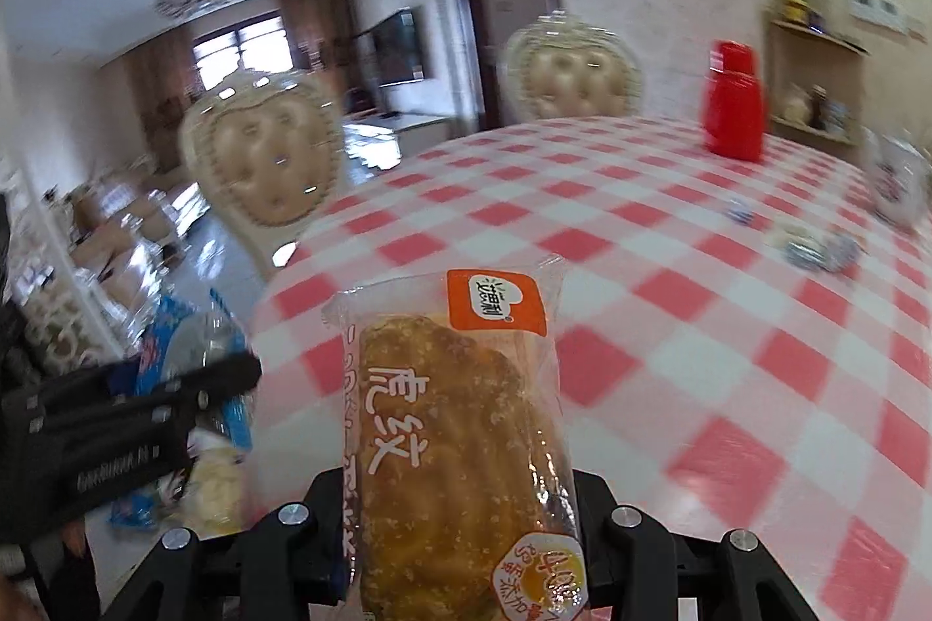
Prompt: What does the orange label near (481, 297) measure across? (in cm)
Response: approximately 2.6 cm

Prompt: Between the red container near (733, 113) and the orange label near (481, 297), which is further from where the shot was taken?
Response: the red container

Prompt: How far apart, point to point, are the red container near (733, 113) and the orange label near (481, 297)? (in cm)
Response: approximately 76.2 cm

